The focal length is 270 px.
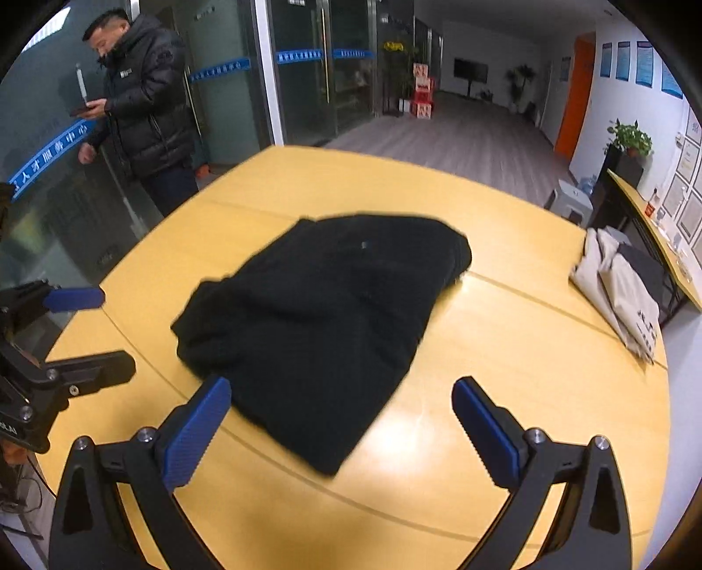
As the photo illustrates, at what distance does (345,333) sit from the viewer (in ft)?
0.910

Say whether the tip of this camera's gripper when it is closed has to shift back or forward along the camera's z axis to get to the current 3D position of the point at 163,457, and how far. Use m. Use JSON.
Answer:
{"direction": "back", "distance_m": 0.074}

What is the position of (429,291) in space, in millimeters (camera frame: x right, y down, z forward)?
(102, -6, 304)

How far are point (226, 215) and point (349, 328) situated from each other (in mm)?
477

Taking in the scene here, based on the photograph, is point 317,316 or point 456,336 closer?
point 317,316

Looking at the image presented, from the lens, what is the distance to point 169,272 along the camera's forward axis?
0.471 metres

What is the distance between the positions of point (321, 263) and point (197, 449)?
0.271 metres

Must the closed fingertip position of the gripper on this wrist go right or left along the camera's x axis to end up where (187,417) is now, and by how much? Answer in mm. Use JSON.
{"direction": "left", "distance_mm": 56}

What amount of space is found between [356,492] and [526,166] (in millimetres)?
4104

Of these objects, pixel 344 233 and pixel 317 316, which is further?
pixel 344 233

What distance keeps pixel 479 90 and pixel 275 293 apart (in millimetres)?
7822

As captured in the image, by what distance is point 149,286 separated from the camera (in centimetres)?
45.0

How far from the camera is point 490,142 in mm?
3201

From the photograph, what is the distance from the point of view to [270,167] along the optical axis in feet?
2.461

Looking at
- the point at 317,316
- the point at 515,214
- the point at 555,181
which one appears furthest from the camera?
the point at 555,181

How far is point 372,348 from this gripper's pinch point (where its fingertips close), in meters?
0.147

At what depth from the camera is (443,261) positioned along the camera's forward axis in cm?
33.1

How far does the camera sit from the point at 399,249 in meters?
0.337

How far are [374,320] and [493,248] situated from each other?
36.4 centimetres

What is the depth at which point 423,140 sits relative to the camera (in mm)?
3001

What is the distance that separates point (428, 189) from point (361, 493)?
2.173 feet

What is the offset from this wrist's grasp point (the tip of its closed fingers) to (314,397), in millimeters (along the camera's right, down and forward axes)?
(-29, 61, 114)

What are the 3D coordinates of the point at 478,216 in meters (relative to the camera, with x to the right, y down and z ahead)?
(0.321, -0.190, 0.556)

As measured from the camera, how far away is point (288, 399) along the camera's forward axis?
0.792ft

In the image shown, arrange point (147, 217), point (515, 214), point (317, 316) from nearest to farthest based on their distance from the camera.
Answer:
point (317, 316)
point (515, 214)
point (147, 217)

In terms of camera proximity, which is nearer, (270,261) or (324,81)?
(270,261)

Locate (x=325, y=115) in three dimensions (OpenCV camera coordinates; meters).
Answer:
(-0.209, -2.105, 2.582)
